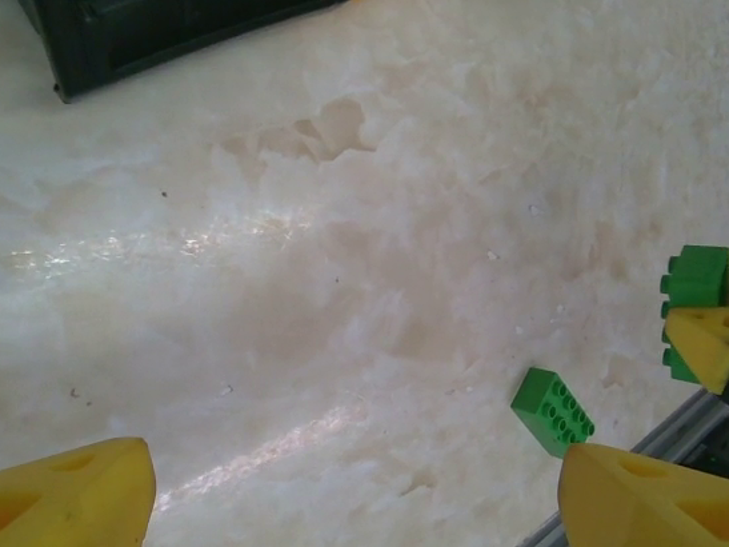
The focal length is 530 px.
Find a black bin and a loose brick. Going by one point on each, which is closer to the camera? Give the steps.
Black bin: at (189, 12), depth ~ 16.5 cm
Loose brick: at (553, 410), depth ~ 32.9 cm
Comparison: 16.5 < 32.9
Closer to the camera: black bin
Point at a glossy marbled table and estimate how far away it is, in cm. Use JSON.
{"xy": [333, 244], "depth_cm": 25.0}
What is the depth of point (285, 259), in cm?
23.4
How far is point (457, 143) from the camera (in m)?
0.297
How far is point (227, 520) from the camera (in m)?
0.222
